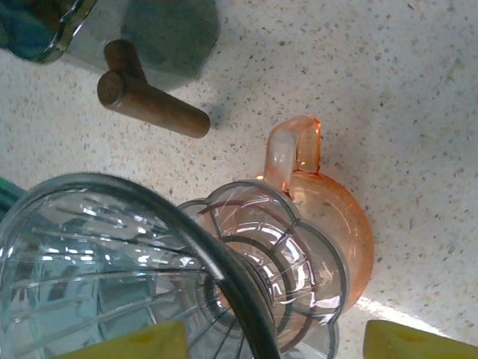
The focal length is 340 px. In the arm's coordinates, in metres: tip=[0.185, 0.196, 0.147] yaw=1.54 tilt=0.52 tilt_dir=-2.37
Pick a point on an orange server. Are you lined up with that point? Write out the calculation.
Orange server: pixel (342, 218)
Going straight down, the gripper lands at: (351, 246)
Error right in the picture ≈ -0.006 m
Error up in the picture ≈ 0.018 m
Picture right, in the arm's axes = (cos(yaw), sin(yaw)) = (cos(1.54), sin(1.54)) = (0.031, 1.000)
Picture up, in the arm's axes = (-sin(yaw), cos(yaw)) = (-1.000, 0.031)
Move = error right × picture right + error up × picture up = -0.006 × (0.031, 1.000) + 0.018 × (-1.000, 0.031) = (-0.018, -0.005) m
New position = tip + move = (0.185, 0.196) + (-0.018, -0.005) = (0.167, 0.191) m
Distance to move = √((-0.018)² + (-0.005)²) = 0.019 m
Lined up (within 0.02 m)? 0.019 < 0.02, so yes
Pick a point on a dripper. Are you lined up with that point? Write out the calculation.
Dripper: pixel (122, 261)
Going straight down, the gripper lands at: (351, 246)
Error right in the picture ≈ -0.060 m
Error up in the picture ≈ 0.014 m (measured parallel to the ground, though from here the point appears below the landing spot)
Picture right, in the arm's axes = (cos(yaw), sin(yaw)) = (cos(1.54), sin(1.54)) = (0.031, 1.000)
Picture up, in the arm's axes = (-sin(yaw), cos(yaw)) = (-1.000, 0.031)
Move = error right × picture right + error up × picture up = -0.060 × (0.031, 1.000) + 0.014 × (-1.000, 0.031) = (-0.016, -0.060) m
New position = tip + move = (0.185, 0.196) + (-0.016, -0.060) = (0.169, 0.136) m
Distance to move = √((-0.016)² + (-0.060)²) = 0.062 m
Lined up (within 0.02 m)? 0.062 ≥ 0.02, so no
